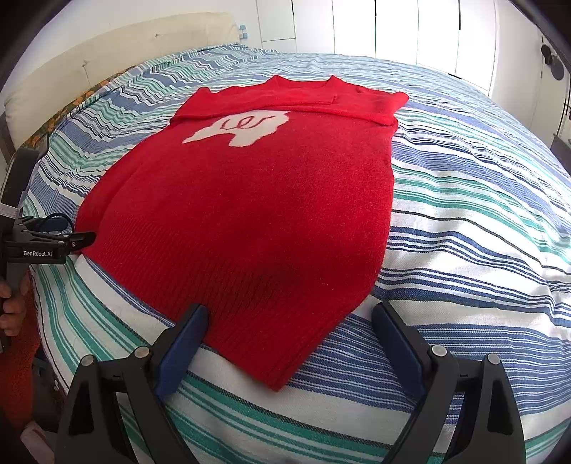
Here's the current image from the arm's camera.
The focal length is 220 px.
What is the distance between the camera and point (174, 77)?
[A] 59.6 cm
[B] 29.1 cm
A
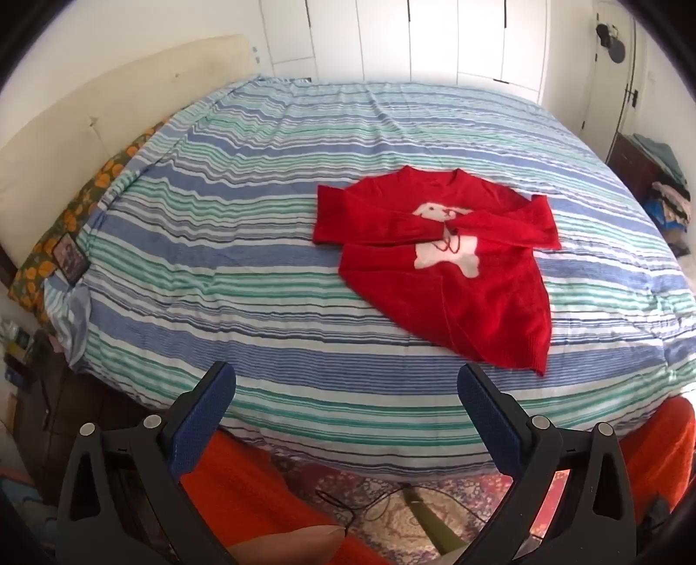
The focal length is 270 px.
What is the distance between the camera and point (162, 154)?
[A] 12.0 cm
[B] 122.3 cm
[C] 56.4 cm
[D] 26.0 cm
C
